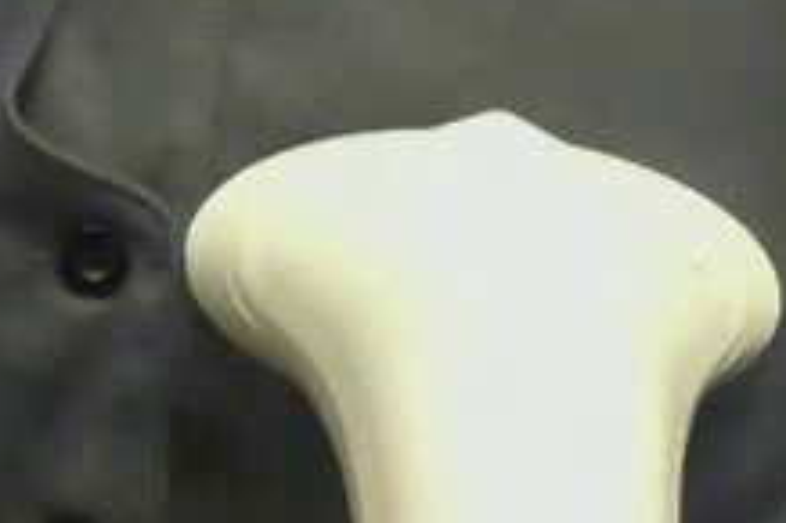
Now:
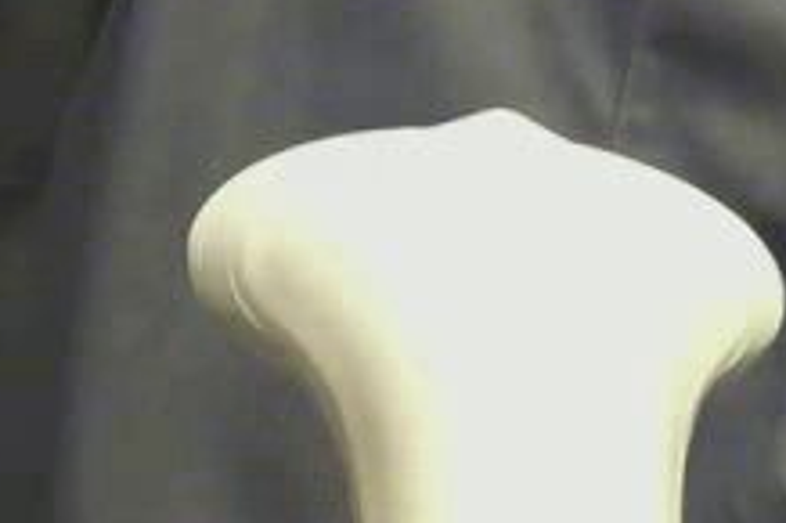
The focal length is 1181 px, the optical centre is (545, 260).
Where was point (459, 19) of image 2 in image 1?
out of view
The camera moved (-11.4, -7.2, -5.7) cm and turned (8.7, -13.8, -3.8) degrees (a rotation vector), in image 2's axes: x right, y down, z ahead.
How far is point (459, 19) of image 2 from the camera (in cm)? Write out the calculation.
Same point in image 1: out of view, so can't triangulate
Depth by eye ≈ 34.8 cm
